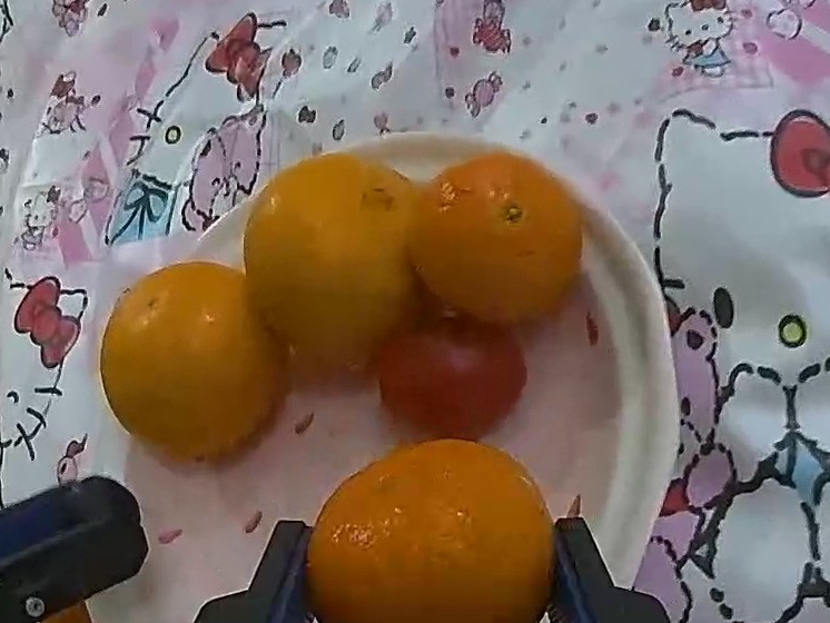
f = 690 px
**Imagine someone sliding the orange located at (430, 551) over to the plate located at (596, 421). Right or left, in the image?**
Right

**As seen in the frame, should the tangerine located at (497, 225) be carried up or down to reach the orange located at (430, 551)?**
Down

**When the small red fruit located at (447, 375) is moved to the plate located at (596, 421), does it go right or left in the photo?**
Right

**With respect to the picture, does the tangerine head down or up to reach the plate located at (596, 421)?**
Down

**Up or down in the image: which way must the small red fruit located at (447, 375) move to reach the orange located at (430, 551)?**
Down

